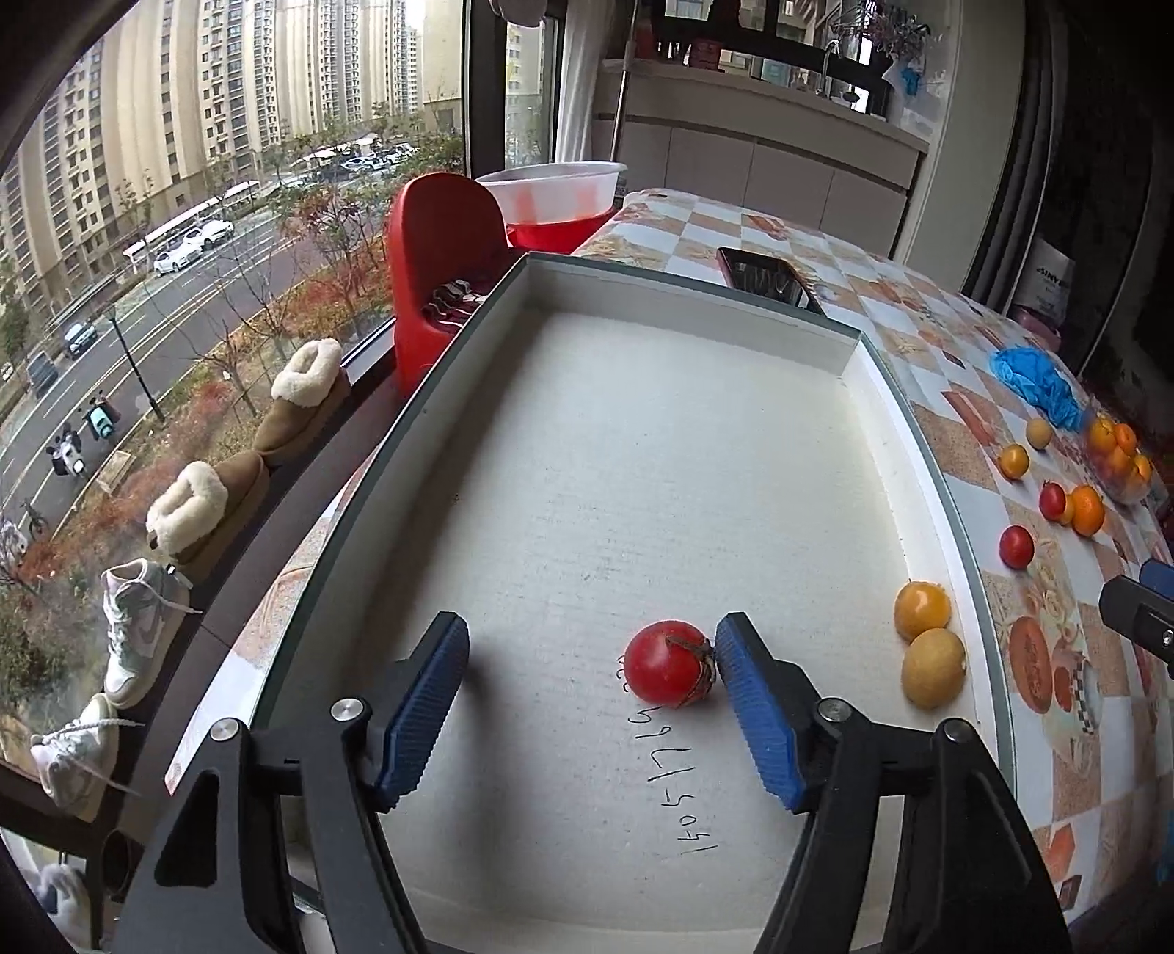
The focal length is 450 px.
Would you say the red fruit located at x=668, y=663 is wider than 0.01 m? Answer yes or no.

yes

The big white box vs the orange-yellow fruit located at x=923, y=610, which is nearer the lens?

the orange-yellow fruit

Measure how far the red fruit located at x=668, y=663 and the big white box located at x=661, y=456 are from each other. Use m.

0.10 m

